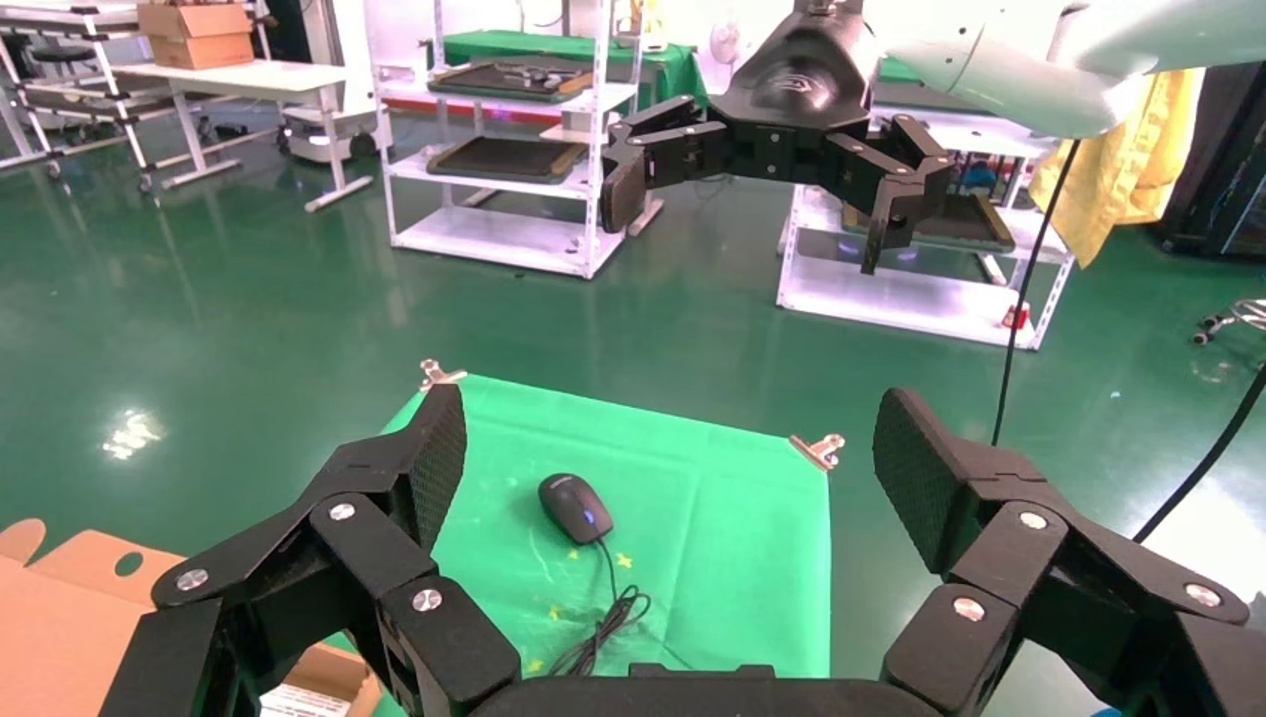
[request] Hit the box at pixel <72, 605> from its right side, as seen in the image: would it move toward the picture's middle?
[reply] no
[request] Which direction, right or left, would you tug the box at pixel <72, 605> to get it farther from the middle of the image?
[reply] left
